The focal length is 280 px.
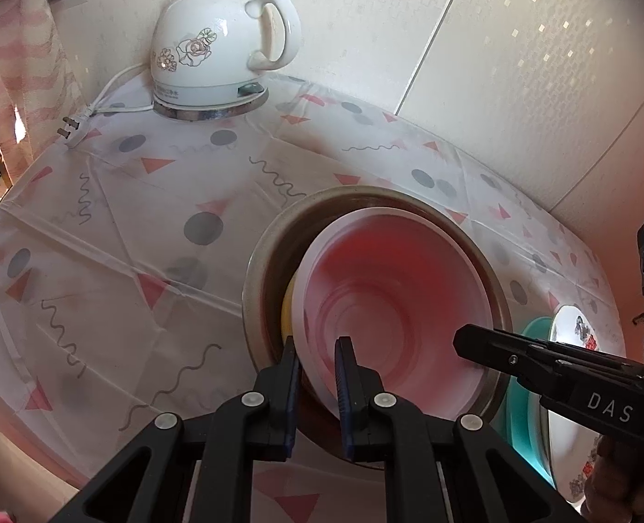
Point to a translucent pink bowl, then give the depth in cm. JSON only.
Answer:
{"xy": [394, 313], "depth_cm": 18.1}

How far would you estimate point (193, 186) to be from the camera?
0.219 m

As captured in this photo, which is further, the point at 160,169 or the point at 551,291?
the point at 551,291

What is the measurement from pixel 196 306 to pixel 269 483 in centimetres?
12.0

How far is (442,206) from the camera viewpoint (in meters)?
0.293

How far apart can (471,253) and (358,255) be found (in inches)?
3.68

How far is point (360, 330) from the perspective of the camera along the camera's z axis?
0.172 metres

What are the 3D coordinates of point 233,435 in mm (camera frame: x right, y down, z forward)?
(-23, 45, 61)

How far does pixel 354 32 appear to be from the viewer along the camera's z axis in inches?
11.65

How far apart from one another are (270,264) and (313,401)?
0.230ft

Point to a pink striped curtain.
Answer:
(20, 64)

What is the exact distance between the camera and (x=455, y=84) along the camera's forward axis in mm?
326

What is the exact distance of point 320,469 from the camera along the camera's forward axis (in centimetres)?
13.6

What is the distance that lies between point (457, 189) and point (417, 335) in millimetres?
233

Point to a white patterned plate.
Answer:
(573,331)

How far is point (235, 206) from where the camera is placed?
218 millimetres

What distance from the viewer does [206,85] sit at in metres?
0.238

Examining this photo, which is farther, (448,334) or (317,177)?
(317,177)

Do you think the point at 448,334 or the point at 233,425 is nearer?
the point at 233,425

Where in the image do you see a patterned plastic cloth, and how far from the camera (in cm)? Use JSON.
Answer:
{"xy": [113, 235], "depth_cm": 17.5}

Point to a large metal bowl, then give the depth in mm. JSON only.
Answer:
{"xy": [260, 271], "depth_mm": 137}

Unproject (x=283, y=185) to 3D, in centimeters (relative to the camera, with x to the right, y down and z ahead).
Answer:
(-3.3, -6.7, 24.3)

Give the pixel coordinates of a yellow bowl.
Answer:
(288,313)
